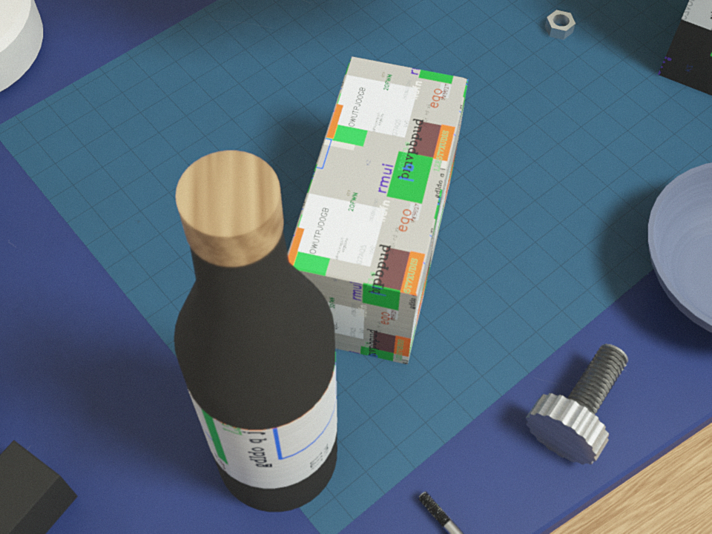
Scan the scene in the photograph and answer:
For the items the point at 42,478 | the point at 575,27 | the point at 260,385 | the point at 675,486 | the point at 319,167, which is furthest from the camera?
the point at 675,486

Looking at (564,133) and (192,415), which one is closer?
(192,415)

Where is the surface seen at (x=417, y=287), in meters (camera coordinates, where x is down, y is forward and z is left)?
(0.009, 0.433, -0.028)

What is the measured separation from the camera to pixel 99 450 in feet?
1.561

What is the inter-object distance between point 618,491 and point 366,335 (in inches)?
41.26

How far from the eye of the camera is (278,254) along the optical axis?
0.294m

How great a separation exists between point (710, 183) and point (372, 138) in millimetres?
196

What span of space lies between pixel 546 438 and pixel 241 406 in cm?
19.0

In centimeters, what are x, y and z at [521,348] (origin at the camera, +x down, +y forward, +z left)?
(4.3, 50.5, -8.7)

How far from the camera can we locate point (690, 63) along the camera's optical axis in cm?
57.9

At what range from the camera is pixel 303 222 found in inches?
17.72

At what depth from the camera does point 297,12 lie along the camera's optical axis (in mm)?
623

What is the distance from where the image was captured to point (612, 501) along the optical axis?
140.2cm

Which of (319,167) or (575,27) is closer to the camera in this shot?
(319,167)

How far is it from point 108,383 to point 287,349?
19.8 centimetres

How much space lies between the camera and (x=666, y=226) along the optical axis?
1.711ft

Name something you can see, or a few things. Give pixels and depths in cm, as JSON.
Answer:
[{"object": "bolt", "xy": [439, 514], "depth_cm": 45.5}, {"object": "bottle", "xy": [254, 338], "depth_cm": 31.9}]

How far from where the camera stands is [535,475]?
472 millimetres
